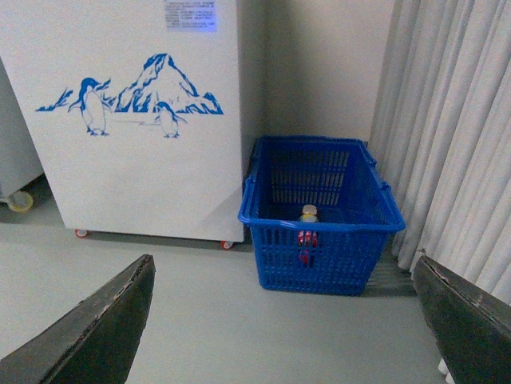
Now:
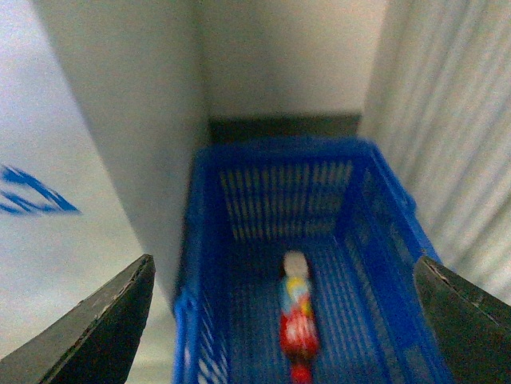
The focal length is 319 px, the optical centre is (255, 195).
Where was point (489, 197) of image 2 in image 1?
out of view
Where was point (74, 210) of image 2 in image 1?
hidden
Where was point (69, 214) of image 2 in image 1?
hidden
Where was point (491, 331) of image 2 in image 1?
on the gripper
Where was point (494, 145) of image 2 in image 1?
out of view
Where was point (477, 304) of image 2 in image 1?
on the gripper
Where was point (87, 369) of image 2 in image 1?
on the gripper
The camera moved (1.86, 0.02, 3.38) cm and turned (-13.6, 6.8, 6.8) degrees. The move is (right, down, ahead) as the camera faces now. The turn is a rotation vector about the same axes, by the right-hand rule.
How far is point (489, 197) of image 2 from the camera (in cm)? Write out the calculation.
In image 1: out of view, so can't triangulate
Estimated depth: about 43.0 cm
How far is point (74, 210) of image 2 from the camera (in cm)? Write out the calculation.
In image 1: hidden, so can't triangulate
Estimated depth: about 25.7 cm
